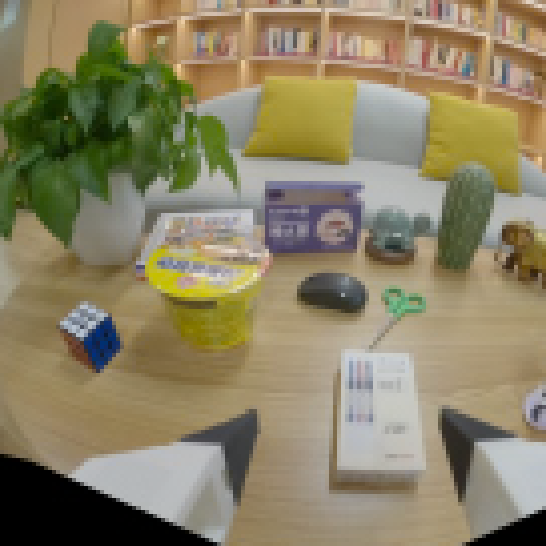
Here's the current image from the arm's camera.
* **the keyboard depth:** not in view
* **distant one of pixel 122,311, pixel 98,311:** pixel 122,311
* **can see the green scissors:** YES
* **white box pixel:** 375,415
